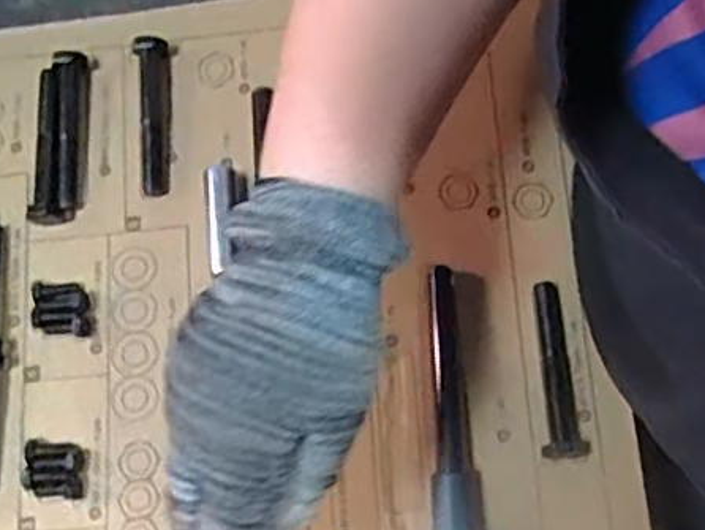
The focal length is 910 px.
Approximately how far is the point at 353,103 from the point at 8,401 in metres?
0.22

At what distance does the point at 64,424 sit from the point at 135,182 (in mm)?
115

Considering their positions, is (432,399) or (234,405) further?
(432,399)

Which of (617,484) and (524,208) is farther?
(524,208)

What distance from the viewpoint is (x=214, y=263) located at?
1.347ft

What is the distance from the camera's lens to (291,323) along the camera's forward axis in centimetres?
28.2

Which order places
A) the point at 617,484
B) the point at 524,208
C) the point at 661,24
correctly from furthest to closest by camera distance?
the point at 524,208 > the point at 617,484 > the point at 661,24

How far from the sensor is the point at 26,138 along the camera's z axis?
1.473 feet

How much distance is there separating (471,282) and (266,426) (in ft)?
0.51

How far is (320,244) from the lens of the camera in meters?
0.29

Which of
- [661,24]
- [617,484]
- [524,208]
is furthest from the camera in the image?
[524,208]

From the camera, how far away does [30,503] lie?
0.40m

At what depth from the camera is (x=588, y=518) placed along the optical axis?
37.1 centimetres

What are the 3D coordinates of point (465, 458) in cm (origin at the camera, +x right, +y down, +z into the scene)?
(4.8, 8.2, 38.6)

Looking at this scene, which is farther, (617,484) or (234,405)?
(617,484)

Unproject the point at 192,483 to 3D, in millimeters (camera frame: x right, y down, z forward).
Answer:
(-50, 68, 287)

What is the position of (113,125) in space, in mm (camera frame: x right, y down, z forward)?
(-114, -67, 444)

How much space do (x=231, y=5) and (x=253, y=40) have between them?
2.4 cm

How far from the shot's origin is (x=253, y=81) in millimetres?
440

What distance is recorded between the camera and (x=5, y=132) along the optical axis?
1.478ft

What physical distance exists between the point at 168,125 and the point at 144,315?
92 mm

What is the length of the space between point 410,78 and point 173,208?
162mm

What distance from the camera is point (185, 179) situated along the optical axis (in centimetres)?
43.4
